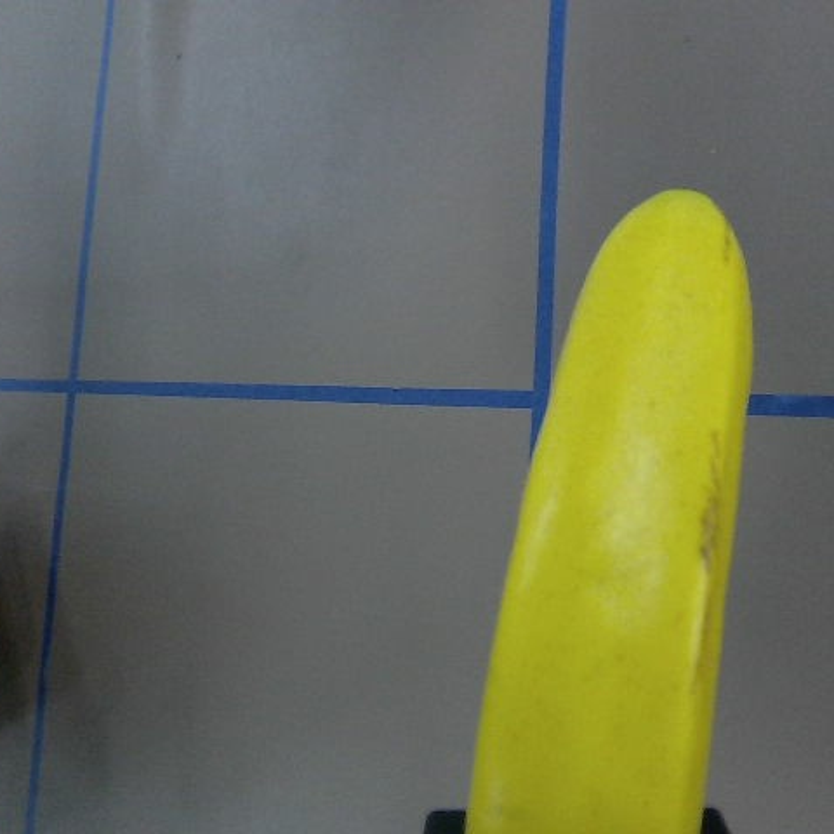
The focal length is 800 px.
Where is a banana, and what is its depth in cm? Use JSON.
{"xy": [593, 746], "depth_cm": 11.9}
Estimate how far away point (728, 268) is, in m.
0.167
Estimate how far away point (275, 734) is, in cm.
51.1
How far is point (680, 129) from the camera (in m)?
0.411
